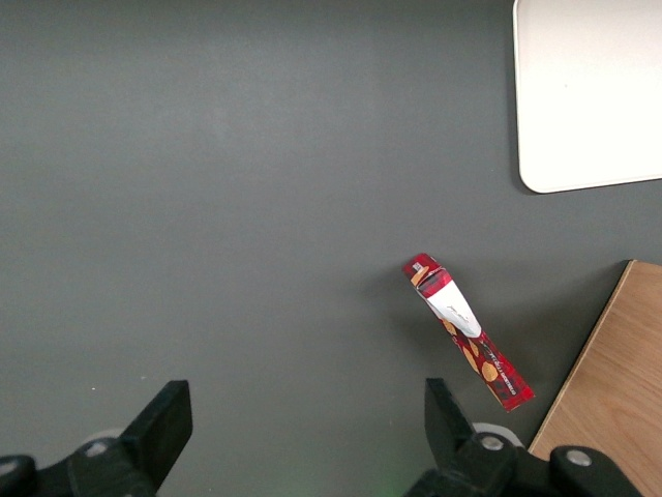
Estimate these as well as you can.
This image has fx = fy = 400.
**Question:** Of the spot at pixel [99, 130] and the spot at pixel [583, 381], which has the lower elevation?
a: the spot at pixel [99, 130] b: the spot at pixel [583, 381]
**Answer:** a

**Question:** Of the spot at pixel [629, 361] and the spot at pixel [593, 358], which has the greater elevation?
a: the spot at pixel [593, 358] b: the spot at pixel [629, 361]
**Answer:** b

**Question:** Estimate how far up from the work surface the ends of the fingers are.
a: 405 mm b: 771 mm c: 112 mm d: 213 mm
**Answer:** a

